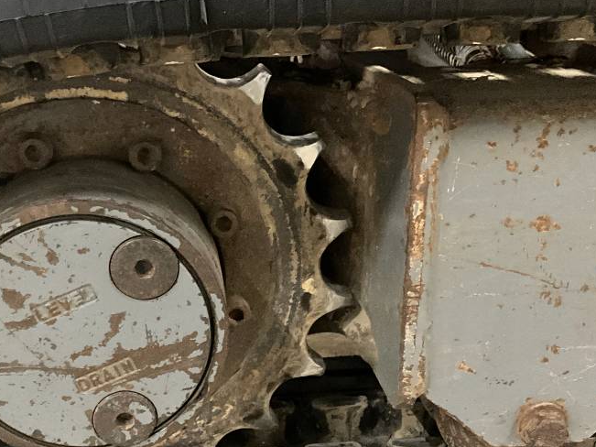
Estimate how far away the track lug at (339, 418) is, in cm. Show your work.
Opposite edges: (311, 405), (367, 405)
Real span: about 3.8 cm
Apparent span = 367 - 311 = 56 px
Focal length: about 780 px
Distance from the camera = focal length * real span / apparent span = 780 * 3.8 / 56 = 52.9 cm
